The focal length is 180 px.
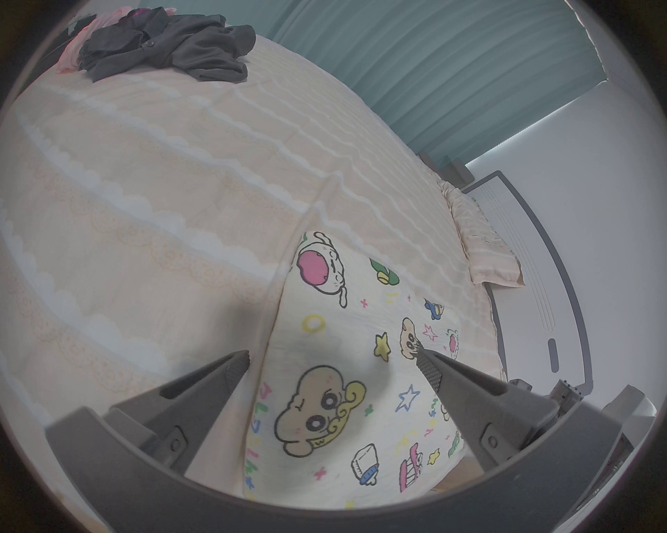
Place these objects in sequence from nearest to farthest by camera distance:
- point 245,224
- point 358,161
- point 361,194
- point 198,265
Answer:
point 198,265
point 245,224
point 361,194
point 358,161

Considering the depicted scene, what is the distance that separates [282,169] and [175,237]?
12.8 centimetres

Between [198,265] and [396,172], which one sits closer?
[198,265]

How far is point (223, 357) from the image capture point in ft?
0.234

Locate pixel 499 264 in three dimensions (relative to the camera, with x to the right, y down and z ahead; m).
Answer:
(0.747, -0.011, 0.630)

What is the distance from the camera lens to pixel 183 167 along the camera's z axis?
107 millimetres

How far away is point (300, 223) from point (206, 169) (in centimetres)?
9.6

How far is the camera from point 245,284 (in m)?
0.111

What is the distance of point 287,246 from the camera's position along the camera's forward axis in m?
0.142

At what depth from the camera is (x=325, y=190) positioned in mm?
204

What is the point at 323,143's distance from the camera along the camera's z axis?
25.5cm

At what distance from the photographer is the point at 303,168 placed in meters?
0.196

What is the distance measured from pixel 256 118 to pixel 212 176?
13.4 centimetres

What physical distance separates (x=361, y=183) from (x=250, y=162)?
0.178 m

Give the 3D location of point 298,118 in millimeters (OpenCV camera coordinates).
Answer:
(-57, -247, 245)

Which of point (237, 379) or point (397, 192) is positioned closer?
point (237, 379)

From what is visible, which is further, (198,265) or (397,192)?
(397,192)

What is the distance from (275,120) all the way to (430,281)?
0.359 metres

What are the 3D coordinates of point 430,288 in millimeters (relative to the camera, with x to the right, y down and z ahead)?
(169, 39, 288)

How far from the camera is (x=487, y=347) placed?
473 millimetres

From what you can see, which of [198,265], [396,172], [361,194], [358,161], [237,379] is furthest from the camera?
[396,172]

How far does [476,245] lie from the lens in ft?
2.115

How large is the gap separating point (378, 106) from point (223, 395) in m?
1.572
